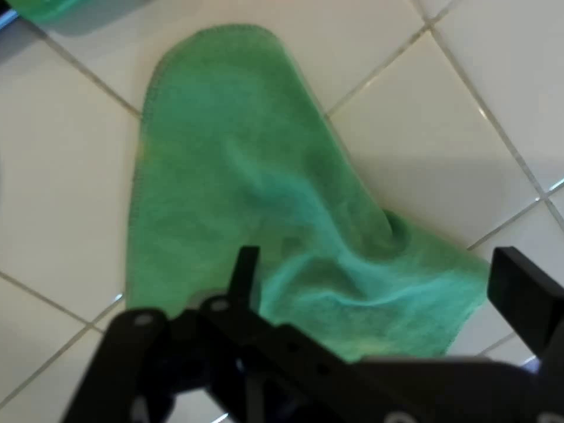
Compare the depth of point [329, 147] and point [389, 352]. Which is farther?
point [389, 352]
